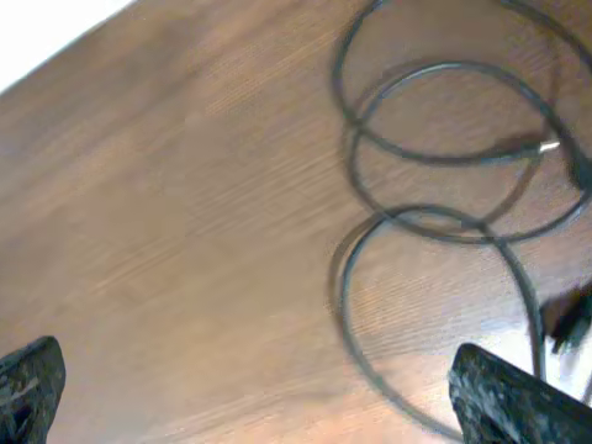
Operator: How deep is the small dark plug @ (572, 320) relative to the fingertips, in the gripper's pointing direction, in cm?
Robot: 17.2
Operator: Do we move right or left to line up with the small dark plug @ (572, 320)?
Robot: right
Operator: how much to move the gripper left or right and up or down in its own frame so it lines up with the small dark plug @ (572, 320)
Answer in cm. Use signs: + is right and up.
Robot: (23.5, -12.2)
